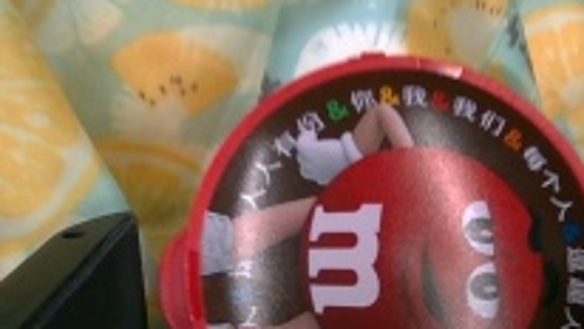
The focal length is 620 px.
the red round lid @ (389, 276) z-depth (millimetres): 84
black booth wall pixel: Black booth wall not found.
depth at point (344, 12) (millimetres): 169
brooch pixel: No brooch in view.
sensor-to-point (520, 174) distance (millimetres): 90
